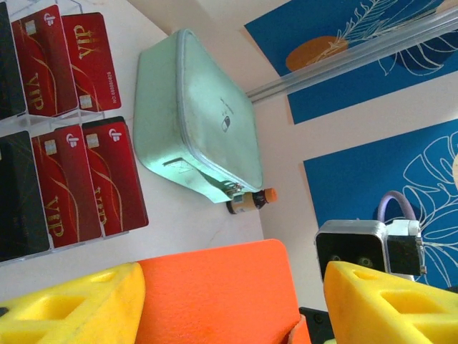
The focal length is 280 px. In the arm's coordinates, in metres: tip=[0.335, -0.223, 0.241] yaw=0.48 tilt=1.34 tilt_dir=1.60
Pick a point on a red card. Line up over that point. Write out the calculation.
Red card: at (84, 29)
Spot straight below the gripper: (209, 280)
Offset right in the image ≈ -0.039 m
Offset up in the image ≈ 0.206 m
Image right, in the arm's axes = (cos(yaw), sin(yaw)) = (cos(0.48), sin(0.48)) = (0.887, 0.462)
Image up, in the arm's axes = (-sin(yaw), cos(yaw)) = (-0.462, 0.887)
Move = offset right × image right + offset up × image up = -0.039 × (0.887, 0.462) + 0.206 × (-0.462, 0.887) = (-0.130, 0.165) m
New position = tip + move = (0.335, -0.223) + (-0.130, 0.165) = (0.205, -0.058) m
Length of the move = √((-0.130)² + 0.165²) = 0.210 m
Lined up already (within 0.02 m)? 0.210 ≥ 0.02, so no
